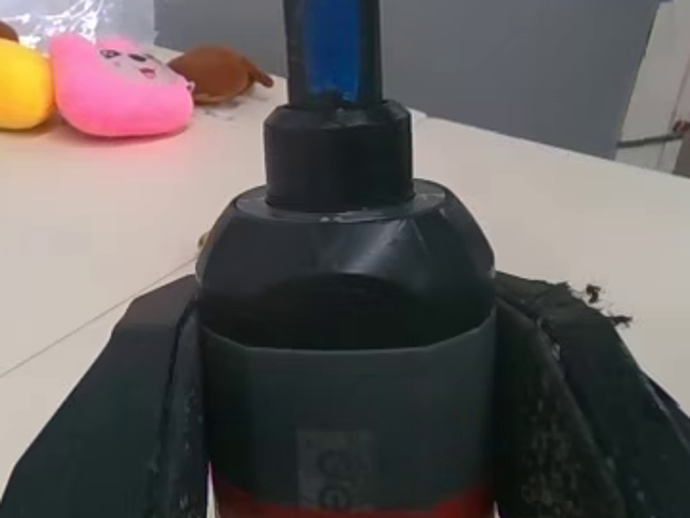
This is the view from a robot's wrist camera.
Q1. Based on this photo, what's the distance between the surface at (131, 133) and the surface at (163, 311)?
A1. Looks like 43.4 centimetres.

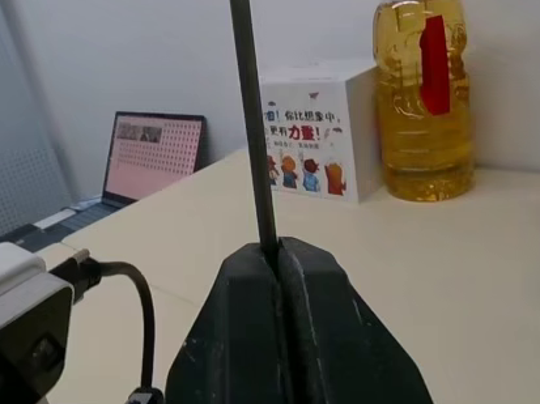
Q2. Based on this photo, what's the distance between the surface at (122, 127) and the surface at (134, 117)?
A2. Looks like 4.8 centimetres.

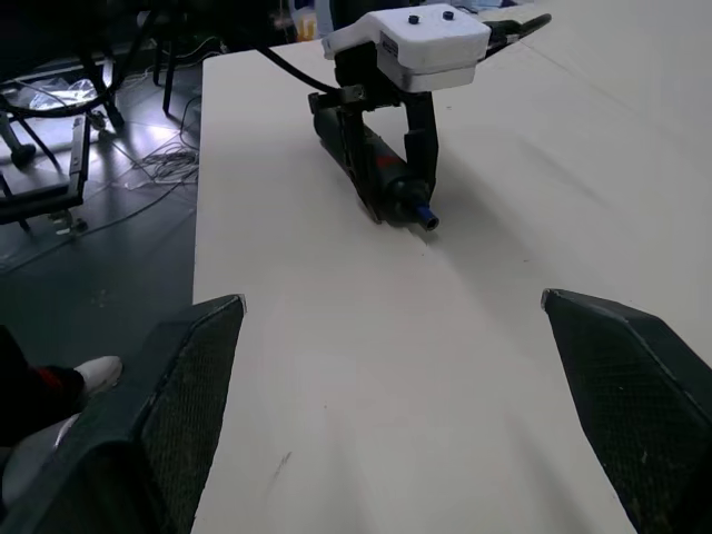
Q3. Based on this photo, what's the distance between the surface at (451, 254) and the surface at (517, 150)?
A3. Looks like 13.5 centimetres.

